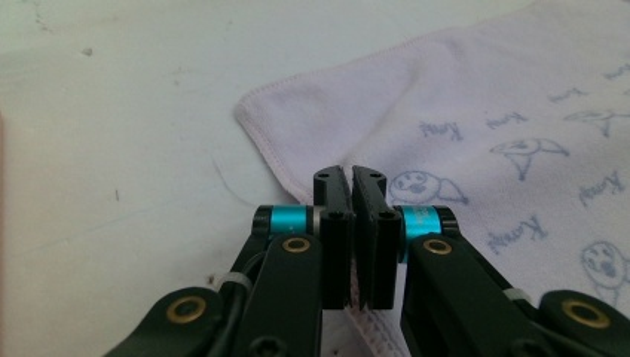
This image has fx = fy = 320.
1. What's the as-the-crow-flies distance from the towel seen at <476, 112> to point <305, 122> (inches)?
3.9 inches
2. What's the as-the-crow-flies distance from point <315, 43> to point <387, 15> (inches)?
2.5 inches
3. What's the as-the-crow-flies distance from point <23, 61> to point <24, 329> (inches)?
5.7 inches
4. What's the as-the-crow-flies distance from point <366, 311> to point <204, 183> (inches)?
3.5 inches
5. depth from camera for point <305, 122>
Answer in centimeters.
16.8 centimeters
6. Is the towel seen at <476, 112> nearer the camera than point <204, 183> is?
no
